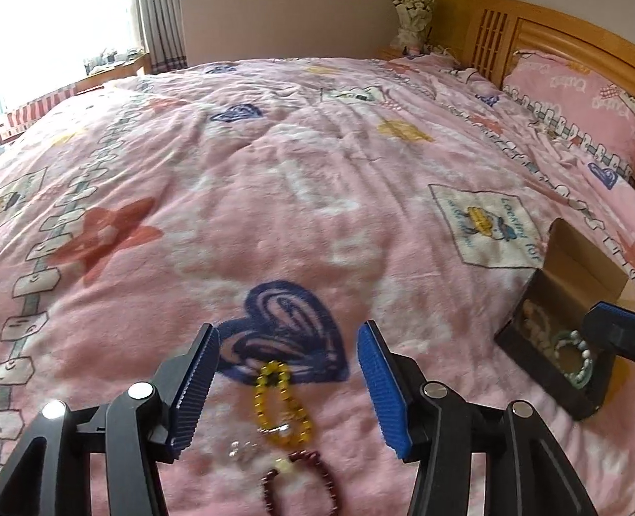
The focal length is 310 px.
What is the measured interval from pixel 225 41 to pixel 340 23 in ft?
2.260

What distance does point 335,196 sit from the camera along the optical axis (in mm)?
414

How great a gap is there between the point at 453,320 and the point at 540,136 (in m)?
0.851

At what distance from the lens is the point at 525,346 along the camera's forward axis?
9.54 inches

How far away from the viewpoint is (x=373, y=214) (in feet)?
1.266

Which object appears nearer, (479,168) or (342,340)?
(342,340)

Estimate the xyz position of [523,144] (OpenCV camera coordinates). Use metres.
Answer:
(0.562, -0.298, 0.663)

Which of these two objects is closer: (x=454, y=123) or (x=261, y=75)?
(x=454, y=123)

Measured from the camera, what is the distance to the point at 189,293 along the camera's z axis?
0.285m

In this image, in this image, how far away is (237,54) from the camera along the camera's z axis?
4.963ft

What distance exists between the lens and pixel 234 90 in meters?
0.765

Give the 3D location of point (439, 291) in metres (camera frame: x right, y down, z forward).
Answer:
(0.128, 0.035, 0.308)

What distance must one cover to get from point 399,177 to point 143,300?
1.294ft

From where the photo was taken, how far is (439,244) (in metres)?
0.355

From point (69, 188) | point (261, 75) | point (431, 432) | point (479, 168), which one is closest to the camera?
point (431, 432)

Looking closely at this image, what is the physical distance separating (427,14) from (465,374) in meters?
1.884

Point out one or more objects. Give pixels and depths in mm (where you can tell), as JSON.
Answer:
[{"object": "amber bracelet", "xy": [280, 402]}, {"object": "red bracelet", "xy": [300, 496]}, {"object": "pink fleece bedspread", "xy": [237, 191], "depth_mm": 413}]

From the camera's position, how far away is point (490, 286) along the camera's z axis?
1.039 ft
